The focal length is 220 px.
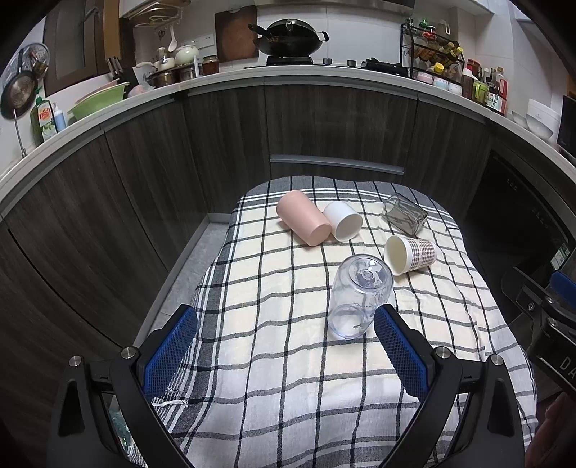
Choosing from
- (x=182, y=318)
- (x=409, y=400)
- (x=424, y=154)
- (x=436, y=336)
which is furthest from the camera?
(x=424, y=154)

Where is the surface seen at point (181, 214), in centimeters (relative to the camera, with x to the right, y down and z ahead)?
(-48.2, -13.7, 93.7)

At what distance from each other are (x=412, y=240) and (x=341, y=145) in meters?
0.605

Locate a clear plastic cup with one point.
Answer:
(358, 295)

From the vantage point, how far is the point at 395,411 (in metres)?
0.210

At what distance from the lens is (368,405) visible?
0.224m

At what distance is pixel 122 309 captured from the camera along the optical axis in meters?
0.590

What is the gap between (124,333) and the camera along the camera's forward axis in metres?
0.586

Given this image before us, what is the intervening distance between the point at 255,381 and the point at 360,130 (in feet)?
2.850

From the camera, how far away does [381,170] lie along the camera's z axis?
84.5 cm

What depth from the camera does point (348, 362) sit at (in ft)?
0.882

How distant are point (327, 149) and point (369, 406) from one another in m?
0.866

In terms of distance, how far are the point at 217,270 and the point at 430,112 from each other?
918 millimetres

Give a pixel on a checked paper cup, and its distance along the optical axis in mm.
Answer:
(410, 254), 333 mm

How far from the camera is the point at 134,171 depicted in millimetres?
597

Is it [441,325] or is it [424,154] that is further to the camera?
[424,154]

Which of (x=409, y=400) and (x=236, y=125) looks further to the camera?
(x=236, y=125)

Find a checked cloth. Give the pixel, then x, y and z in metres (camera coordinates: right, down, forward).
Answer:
(288, 360), at (0.004, 0.161, 0.275)

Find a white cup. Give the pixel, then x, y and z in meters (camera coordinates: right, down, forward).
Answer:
[343,220], at (0.110, -0.044, 0.407)

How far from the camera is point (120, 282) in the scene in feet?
1.918

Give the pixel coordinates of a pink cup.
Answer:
(302, 223)

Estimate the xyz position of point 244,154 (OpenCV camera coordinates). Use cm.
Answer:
(-18.1, -39.8, 91.3)

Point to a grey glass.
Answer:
(404, 214)
